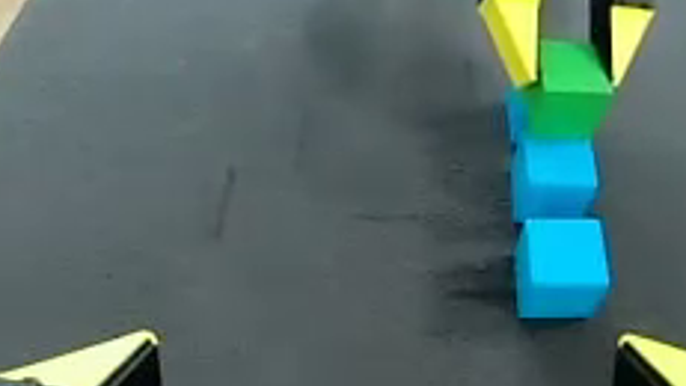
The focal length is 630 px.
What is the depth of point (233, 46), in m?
0.352
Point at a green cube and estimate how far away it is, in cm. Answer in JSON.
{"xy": [571, 96], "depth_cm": 24.2}
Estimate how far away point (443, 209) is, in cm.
27.7
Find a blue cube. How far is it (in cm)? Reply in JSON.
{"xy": [565, 250], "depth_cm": 22.7}
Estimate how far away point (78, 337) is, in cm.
23.3
